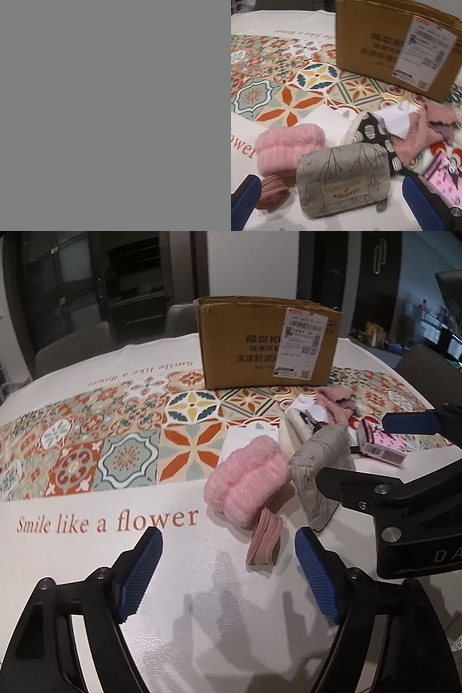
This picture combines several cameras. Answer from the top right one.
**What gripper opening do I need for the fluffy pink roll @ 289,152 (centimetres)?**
5.4 cm

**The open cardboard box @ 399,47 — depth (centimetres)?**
24.5 cm

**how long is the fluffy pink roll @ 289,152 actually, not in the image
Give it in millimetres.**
82 mm

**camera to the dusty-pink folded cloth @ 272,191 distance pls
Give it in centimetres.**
16.6 cm

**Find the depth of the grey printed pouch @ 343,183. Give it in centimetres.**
16.2 cm

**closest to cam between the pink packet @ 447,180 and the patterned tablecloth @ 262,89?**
The pink packet

